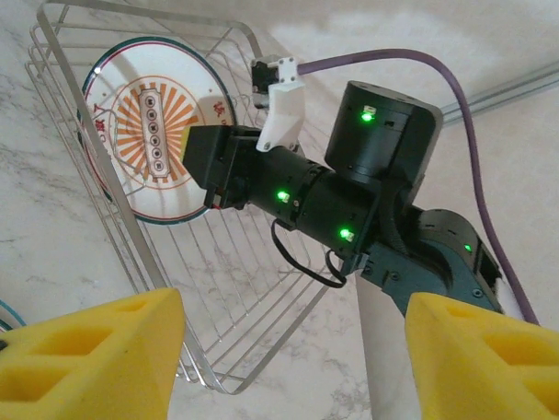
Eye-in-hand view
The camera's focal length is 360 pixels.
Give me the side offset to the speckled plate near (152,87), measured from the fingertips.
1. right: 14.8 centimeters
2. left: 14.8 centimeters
2
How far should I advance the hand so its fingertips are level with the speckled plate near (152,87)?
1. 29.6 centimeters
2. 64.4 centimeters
1
